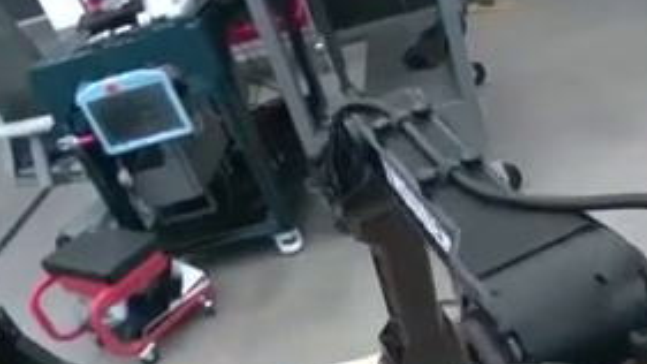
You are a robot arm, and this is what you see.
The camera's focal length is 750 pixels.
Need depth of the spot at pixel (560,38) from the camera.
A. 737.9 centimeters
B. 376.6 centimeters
B
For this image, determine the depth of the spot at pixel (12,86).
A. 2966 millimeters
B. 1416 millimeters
A
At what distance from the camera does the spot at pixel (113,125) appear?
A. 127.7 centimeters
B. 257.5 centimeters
B
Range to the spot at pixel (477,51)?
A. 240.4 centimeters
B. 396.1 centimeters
B
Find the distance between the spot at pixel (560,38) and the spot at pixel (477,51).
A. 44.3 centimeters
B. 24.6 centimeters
A
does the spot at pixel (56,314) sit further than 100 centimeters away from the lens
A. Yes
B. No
A
